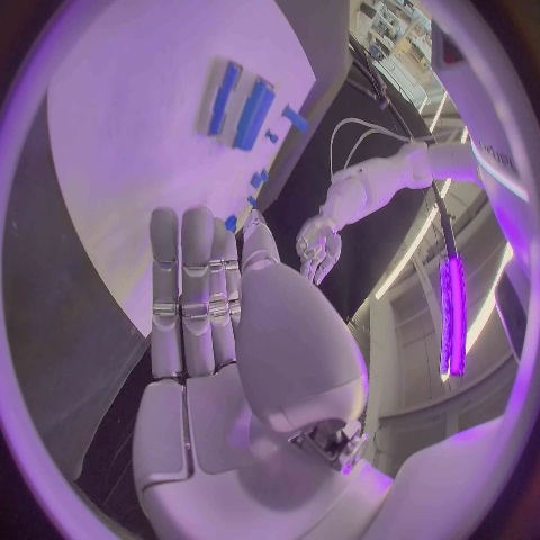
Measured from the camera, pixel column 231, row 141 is 5 inches away.
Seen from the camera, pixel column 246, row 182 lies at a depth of 11 inches.
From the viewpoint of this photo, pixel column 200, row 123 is 4 inches away.
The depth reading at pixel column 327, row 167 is 24 inches.
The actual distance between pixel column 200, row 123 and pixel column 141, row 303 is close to 8 inches.
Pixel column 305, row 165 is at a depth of 26 inches.
